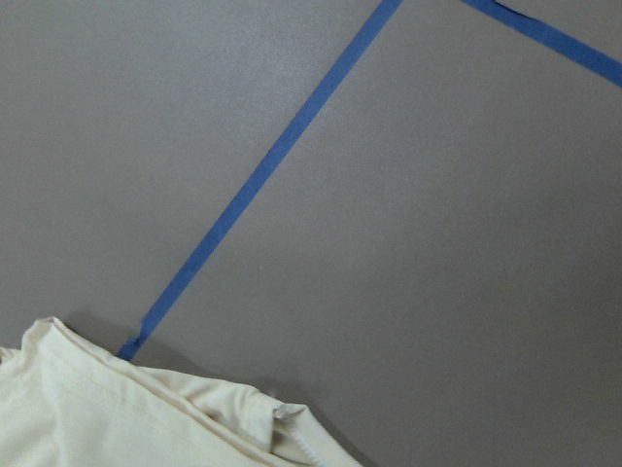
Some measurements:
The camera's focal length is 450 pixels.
Q1. Does pixel (94, 438) appear closer to the camera than pixel (457, 258) in this picture? Write 1 for yes and 0 for no.
A1. 0

Q2. For this image, is pixel (192, 417) less than 50cm away from the camera? Write 1 for yes and 0 for no.
A2. 1

Q3. Report the depth value at pixel (322, 316).
A3. 24.0cm

Q4. Estimate the distance from the camera to pixel (65, 375).
A4. 27.8cm

Q5. Range to pixel (65, 263)?
A5. 29.1cm

Q6. Estimate how far from the lens pixel (190, 85) is.
A6. 28.3cm

Q7. how far away is pixel (457, 258) from pixel (65, 263)
A7. 24.2cm

